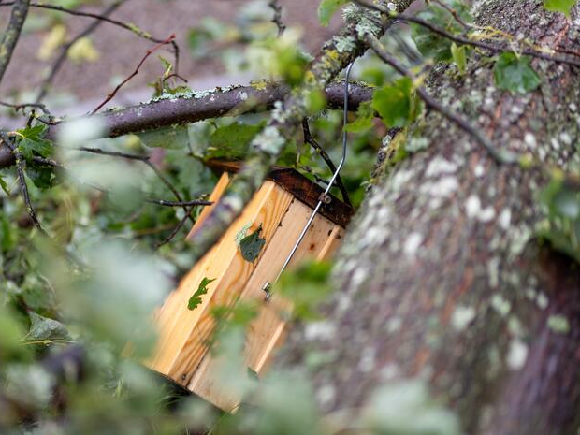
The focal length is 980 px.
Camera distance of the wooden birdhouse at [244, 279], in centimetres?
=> 103.1 centimetres
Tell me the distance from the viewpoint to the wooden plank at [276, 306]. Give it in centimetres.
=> 98.7 centimetres
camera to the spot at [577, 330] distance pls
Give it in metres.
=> 0.793 metres
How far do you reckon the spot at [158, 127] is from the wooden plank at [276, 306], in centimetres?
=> 28.1 centimetres
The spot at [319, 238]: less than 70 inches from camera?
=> Yes
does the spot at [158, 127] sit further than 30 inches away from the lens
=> Yes
